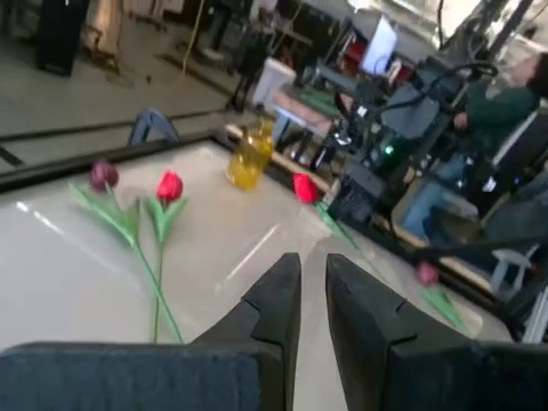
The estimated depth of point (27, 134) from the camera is 2109 millimetres.
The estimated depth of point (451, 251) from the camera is 728 millimetres.
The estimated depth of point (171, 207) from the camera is 499 millimetres.
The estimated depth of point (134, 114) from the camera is 3022 millimetres.
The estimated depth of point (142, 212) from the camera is 482 millimetres.
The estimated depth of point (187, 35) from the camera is 5426 millimetres.
